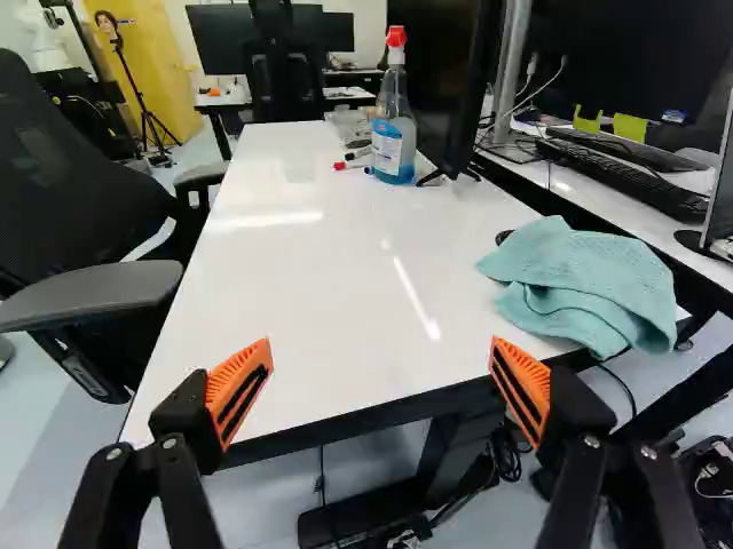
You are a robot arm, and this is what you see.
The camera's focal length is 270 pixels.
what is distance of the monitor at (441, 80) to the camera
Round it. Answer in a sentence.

From the lens, the monitor at (441, 80) is about 20 in away.

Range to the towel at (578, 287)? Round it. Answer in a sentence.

The z-distance from the camera to the towel at (578, 287) is 11 in.

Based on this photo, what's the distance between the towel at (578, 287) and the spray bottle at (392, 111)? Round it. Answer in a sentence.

The vector from the towel at (578, 287) to the spray bottle at (392, 111) has a length of 18 in.

